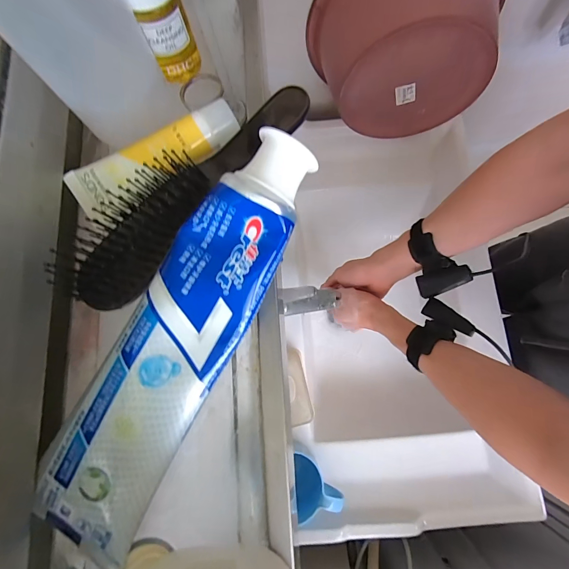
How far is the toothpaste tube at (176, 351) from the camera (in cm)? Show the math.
Opposite edges: (283, 131), (69, 538)
Physical size ≈ 19.3 cm
Size in the image = √((283 − 69)² + (538 − 131)²) = 460 px
Focal length ≈ 330 px
Depth = focal length × physical size ÷ size in the image = 330 × 19.3 ÷ 460 = 13.8 cm
